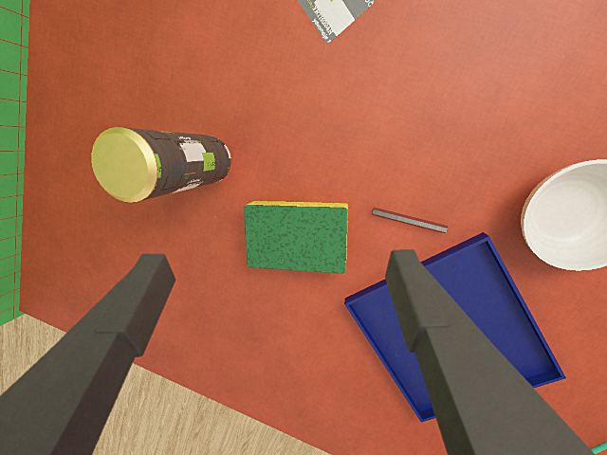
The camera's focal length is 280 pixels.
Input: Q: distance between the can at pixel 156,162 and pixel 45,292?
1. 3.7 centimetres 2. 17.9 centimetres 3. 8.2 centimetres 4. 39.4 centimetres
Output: 4
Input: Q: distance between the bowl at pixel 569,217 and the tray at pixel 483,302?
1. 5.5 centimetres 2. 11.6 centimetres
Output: 2
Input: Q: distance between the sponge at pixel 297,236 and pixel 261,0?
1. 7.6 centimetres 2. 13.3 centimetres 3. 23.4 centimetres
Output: 3
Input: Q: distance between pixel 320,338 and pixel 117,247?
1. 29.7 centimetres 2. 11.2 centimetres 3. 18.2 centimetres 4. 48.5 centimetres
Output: 1
